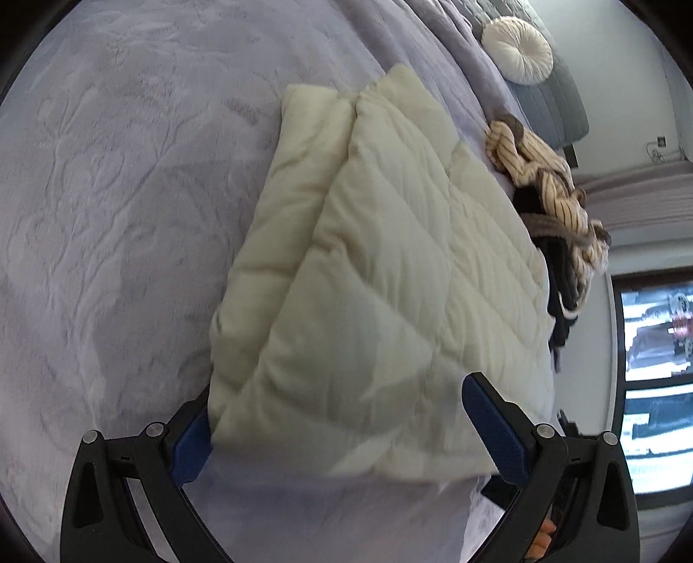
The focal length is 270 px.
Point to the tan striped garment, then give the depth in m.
(x=550, y=182), 0.405 metres
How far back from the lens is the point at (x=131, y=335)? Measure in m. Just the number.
0.079
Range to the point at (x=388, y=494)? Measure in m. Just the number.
0.160
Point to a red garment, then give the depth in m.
not found
